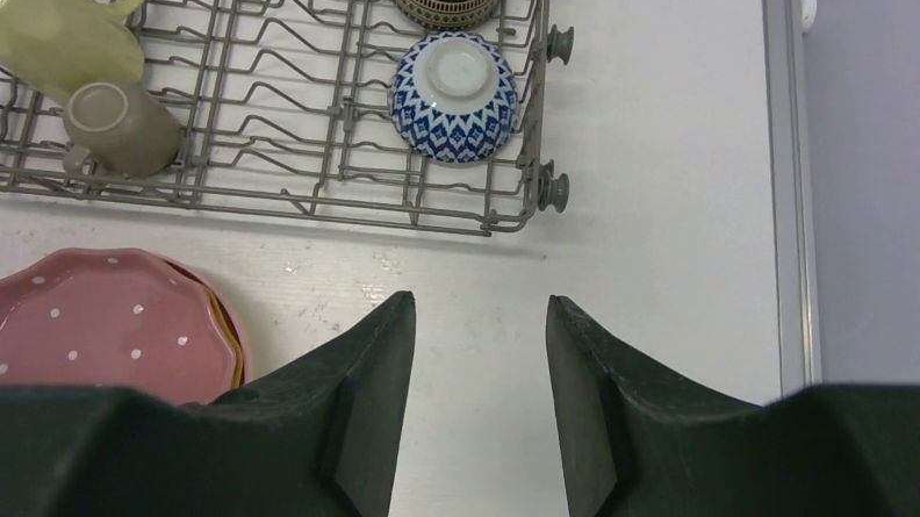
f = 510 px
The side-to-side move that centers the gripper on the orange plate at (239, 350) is 17.1 cm left.
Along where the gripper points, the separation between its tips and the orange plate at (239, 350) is 8.3 cm.
